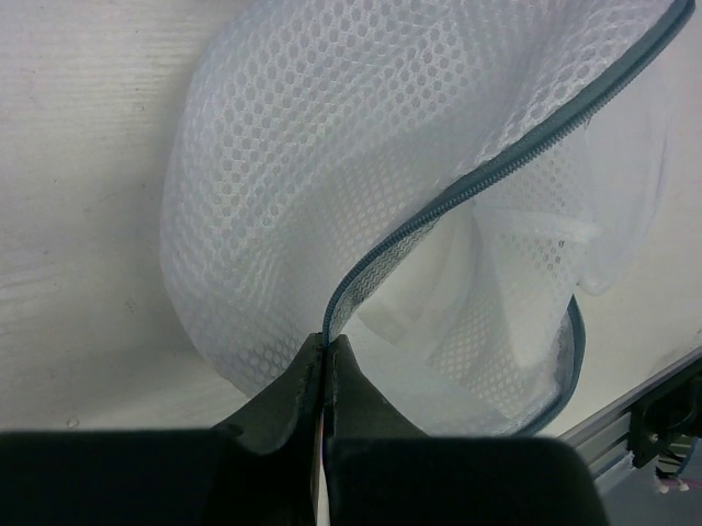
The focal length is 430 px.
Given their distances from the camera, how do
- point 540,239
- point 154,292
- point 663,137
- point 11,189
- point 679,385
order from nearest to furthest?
1. point 11,189
2. point 154,292
3. point 540,239
4. point 663,137
5. point 679,385

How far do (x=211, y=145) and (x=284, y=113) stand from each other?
0.094 ft

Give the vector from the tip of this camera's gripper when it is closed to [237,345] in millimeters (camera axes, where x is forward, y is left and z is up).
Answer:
(6, 35, -4)

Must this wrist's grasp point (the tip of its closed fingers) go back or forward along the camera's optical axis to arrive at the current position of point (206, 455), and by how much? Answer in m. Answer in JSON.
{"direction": "back", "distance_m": 0.116}

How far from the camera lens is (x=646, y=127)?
0.295 meters

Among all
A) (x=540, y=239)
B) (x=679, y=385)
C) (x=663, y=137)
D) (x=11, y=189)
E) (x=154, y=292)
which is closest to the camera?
(x=11, y=189)

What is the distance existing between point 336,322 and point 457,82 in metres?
0.101

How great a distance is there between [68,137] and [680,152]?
0.402 metres

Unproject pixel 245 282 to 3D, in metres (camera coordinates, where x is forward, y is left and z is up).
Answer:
(0.155, 0.041, -0.006)

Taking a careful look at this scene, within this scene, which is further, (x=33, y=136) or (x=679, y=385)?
(x=679, y=385)

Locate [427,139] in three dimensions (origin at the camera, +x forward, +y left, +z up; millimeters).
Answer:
(164, -26, 49)

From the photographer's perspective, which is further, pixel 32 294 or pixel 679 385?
pixel 679 385

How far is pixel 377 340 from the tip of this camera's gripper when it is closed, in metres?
0.057

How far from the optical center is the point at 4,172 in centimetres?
12.7

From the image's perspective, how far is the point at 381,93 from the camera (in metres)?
0.164

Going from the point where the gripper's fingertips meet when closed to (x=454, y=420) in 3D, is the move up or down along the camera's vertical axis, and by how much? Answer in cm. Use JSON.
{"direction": "down", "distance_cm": 4.7}

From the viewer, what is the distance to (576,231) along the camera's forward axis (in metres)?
0.202

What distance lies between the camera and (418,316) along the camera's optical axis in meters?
0.215

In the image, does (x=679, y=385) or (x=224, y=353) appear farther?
(x=679, y=385)

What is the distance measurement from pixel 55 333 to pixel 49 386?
1.9cm

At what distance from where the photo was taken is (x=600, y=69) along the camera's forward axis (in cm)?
12.5

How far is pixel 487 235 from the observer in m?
0.204

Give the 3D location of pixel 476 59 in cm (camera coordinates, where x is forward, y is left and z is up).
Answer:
(16.0, -4.5, 7.8)

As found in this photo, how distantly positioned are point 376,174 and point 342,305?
56 mm

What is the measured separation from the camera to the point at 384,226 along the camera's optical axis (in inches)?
6.53

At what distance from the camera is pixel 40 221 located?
134 mm

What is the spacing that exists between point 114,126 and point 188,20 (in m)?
0.044
